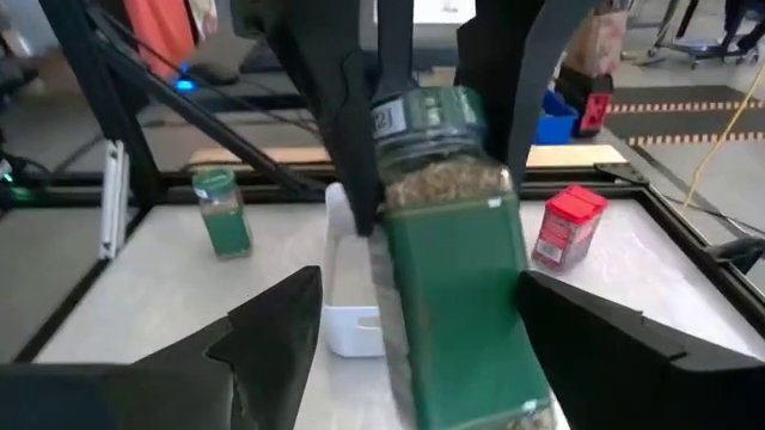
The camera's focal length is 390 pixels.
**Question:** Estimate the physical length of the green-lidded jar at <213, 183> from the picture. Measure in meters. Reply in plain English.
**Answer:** The estimated length of the green-lidded jar at <213, 183> is 0.115 meters.

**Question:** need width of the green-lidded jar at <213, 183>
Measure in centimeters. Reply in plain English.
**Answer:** The estimated width of the green-lidded jar at <213, 183> is 4.6 centimeters.

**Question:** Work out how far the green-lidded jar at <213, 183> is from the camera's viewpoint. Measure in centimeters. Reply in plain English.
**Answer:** The z-distance from the camera to the green-lidded jar at <213, 183> is 44.0 centimeters.

